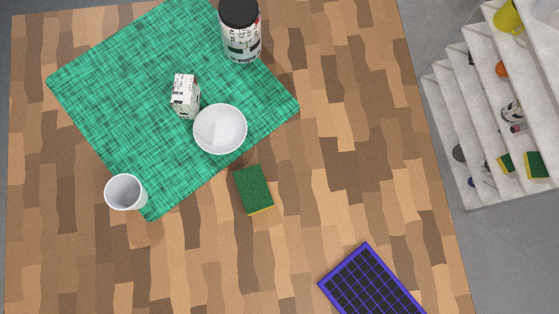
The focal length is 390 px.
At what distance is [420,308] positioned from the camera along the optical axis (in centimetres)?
75.9

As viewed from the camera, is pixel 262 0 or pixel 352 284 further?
pixel 262 0

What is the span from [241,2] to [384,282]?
612 millimetres

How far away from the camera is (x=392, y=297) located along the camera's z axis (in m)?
0.76

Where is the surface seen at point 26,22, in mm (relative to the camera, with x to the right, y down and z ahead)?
(-583, -311, 908)

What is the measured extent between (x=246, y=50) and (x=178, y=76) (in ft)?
0.51

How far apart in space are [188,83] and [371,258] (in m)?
0.50

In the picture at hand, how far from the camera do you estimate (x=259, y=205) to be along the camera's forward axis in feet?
2.55

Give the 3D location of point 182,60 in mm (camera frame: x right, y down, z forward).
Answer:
(-220, -218, 892)

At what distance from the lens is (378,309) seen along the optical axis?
754 millimetres

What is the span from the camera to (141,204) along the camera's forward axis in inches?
30.48

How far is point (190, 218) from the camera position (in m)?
0.80

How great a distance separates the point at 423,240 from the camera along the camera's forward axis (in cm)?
80.7

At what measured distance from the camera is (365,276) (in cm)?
77.1

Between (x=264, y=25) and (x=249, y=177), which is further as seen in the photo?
(x=264, y=25)

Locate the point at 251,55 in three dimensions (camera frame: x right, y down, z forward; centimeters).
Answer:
(-6.1, -22.3, 86.5)

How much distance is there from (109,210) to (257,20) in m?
0.49

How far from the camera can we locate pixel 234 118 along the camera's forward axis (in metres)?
0.85

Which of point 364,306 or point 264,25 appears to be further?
point 264,25

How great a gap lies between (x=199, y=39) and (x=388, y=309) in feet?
2.31

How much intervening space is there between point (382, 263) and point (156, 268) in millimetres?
446
